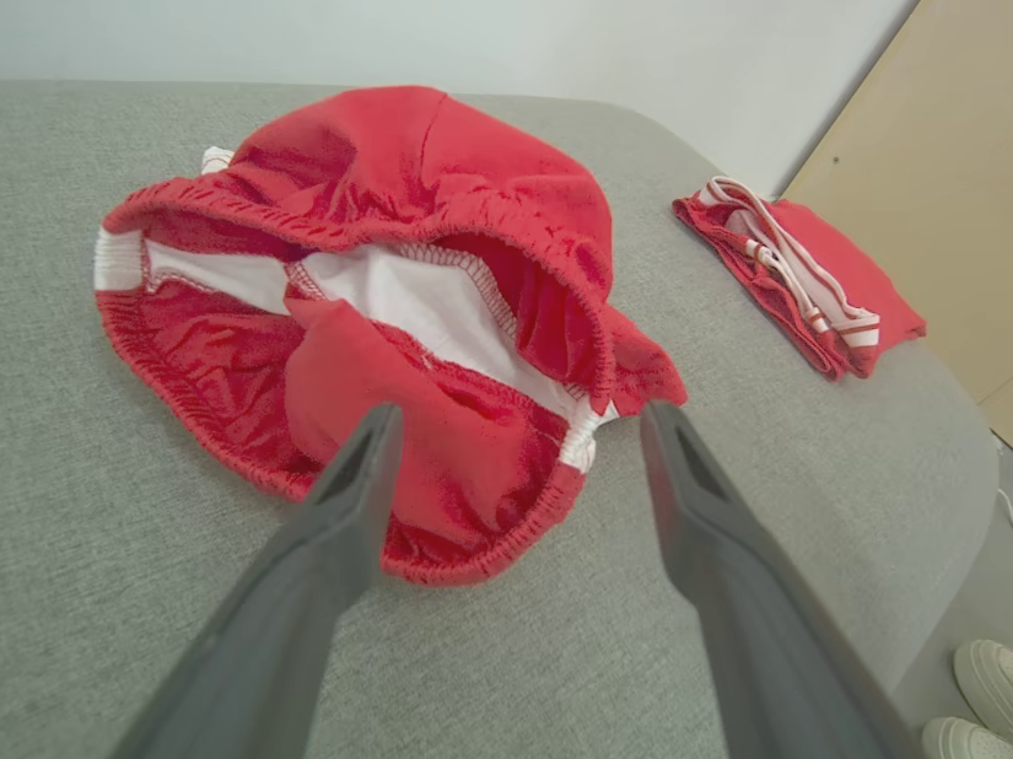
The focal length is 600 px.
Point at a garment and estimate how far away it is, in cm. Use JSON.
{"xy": [366, 269], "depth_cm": 16.5}
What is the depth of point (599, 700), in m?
0.198
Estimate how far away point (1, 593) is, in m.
0.145
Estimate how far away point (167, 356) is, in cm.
19.0
